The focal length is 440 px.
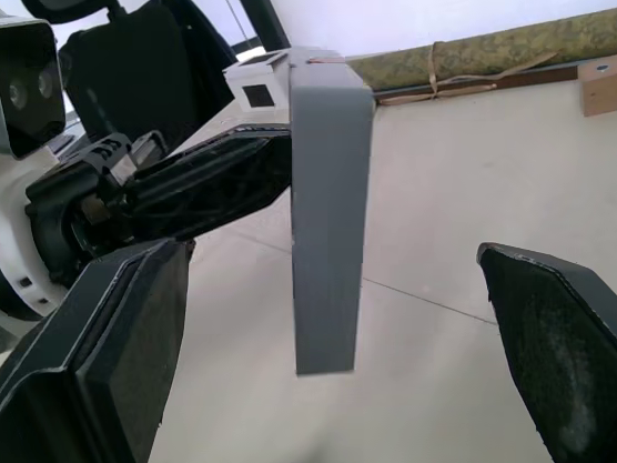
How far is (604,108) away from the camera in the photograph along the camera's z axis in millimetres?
360

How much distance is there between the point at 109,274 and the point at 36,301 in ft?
0.413

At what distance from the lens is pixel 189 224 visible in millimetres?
168

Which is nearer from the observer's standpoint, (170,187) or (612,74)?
(170,187)

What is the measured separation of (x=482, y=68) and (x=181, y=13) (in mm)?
751

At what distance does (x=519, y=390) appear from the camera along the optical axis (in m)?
0.084

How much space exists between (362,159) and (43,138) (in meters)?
0.152

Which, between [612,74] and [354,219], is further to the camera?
[612,74]

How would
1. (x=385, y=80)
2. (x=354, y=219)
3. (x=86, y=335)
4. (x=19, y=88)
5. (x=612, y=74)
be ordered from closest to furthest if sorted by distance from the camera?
(x=86, y=335), (x=354, y=219), (x=19, y=88), (x=612, y=74), (x=385, y=80)

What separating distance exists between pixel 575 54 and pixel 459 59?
4.61 inches

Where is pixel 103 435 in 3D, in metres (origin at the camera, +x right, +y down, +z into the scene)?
(-0.029, 0.029, 0.060)

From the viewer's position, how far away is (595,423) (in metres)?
0.064

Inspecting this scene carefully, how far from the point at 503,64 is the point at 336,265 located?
45.6cm

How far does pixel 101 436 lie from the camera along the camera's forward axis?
60mm

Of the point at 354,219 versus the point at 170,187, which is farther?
the point at 170,187

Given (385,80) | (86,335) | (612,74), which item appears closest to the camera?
(86,335)

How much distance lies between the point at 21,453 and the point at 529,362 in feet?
0.273

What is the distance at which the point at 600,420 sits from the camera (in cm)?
6.3

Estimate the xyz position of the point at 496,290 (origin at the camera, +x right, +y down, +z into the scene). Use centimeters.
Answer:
(4.1, 1.3, 9.4)

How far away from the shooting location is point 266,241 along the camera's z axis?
1.440 feet

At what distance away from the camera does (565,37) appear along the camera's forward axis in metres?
0.433

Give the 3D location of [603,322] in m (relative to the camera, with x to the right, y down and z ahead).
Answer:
(0.043, 0.013, 0.064)

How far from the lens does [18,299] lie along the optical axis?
0.174 metres
